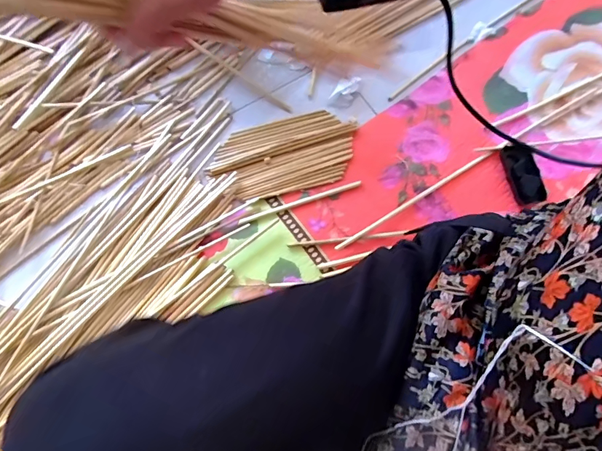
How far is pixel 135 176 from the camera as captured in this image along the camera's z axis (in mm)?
757

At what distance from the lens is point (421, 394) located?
33.1 cm

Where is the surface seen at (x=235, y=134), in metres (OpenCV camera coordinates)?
(-0.126, -0.174, 0.801)

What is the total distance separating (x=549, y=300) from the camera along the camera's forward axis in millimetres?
245

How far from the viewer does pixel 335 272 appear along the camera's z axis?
71.6 cm

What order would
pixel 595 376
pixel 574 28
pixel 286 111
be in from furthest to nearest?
pixel 574 28, pixel 286 111, pixel 595 376

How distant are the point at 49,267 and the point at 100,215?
0.118 meters

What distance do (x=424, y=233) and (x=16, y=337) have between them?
63.0 cm

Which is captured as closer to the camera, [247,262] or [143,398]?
[143,398]

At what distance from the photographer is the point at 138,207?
0.735 m

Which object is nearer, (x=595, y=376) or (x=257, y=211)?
(x=595, y=376)

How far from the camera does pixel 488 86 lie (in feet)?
2.834

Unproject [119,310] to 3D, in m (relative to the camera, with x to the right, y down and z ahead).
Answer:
(-0.280, 0.131, 0.636)

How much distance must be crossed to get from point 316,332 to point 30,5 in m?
0.301

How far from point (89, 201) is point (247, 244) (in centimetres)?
29.8

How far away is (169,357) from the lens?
248 millimetres

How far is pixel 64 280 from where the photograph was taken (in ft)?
2.222

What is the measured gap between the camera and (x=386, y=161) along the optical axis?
796mm

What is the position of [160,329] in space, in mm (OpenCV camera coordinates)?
(-91, 67, 270)

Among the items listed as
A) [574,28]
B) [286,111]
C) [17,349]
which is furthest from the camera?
[574,28]

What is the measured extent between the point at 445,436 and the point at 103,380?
0.233 metres

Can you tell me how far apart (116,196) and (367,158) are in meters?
0.462
